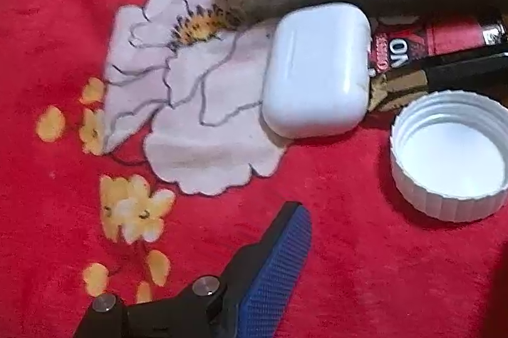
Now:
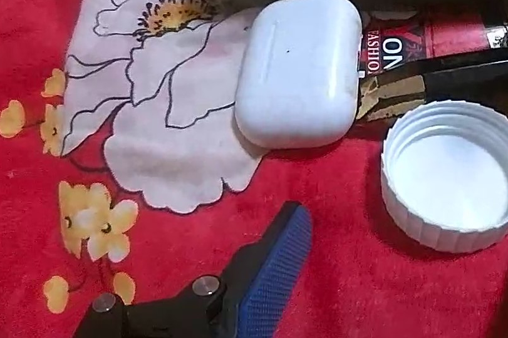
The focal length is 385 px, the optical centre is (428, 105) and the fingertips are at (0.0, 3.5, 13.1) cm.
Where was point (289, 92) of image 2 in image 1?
[308, 90]
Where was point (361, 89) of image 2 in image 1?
[371, 85]
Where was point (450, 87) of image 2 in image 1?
[450, 81]
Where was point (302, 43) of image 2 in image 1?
[319, 46]
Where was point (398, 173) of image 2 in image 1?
[405, 154]
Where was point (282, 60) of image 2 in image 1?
[301, 62]
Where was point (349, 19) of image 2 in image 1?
[359, 25]
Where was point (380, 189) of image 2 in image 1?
[390, 169]
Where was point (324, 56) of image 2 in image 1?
[338, 57]
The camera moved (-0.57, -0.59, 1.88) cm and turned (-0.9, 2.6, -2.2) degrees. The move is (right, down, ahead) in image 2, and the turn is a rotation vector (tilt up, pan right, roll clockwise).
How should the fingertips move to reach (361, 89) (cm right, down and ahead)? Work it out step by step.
In image 1: (371, 85)
Lens distortion: small
Corrected for the turn = (371, 85) rotated by (0.9, -2.6, 2.2) degrees = (354, 76)
Parallax in y = 76 - 89 = -13 px
Pixels from centre = 76 - 105 = -29 px
Depth = (focal length * move down - pixels from centre * move ahead) / parallax = (385 * (-0.59) - (-29) * 1.88) / (-13) = (-227.15 - (-54.52)) / (-13) = -172.63 / (-13) = 13.3 cm
Right of the camera = (x - centre x) * depth / focal length = (361 - 428) * 13.3 / 385 = -2.3 cm
Down from the camera = (y - centre y) * depth / focal length = (89 - 105) * 13.3 / 385 = -0.6 cm
Offset = (right, down, depth) - fingertips = (-2.3, -0.6, 13.3) - (0.0, 3.5, 13.1) = (-2.3, -4.1, 0.2) cm
Between the fingers? no
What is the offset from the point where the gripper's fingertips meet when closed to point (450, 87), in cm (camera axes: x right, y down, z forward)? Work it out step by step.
In image 1: (450, 81)
Lens distortion: small
Corrected for the turn = (450, 81) rotated by (0.9, -2.6, 2.2) degrees = (434, 75)
Parallax in x = 434 - 450 = -16 px
Pixels from centre = 434 - 428 = 6 px
Depth = (focal length * move right - pixels from centre * move ahead) / parallax = (385 * (-0.57) - 6 * 1.88) / (-16) = (-219.45 - 11.28) / (-16) = -230.73 / (-16) = 14.4 cm
Right of the camera = (x - centre x) * depth / focal length = (450 - 428) * 14.4 / 385 = 0.8 cm
Down from the camera = (y - centre y) * depth / focal length = (87 - 105) * 14.4 / 385 = -0.7 cm
Offset = (right, down, depth) - fingertips = (0.8, -0.7, 14.4) - (0.0, 3.5, 13.1) = (0.8, -4.2, 1.3) cm
Between the fingers? no
